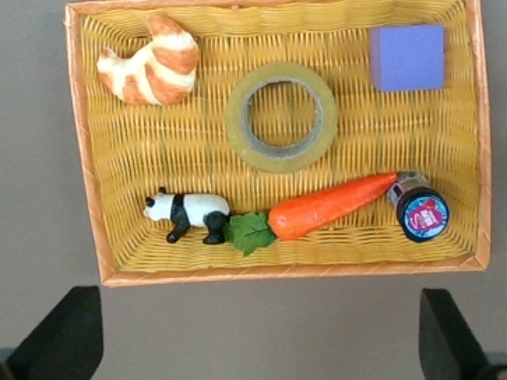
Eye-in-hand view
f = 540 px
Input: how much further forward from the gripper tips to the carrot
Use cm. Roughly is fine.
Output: Approx. 40 centimetres.
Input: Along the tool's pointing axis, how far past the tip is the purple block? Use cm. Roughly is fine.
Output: Approx. 36 centimetres.
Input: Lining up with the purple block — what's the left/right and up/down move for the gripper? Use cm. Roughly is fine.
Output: Right: 12 centimetres, then up: 8 centimetres.
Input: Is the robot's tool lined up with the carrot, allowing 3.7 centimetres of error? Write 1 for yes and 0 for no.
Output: 0
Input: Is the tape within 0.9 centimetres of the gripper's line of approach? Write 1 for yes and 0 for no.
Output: 0
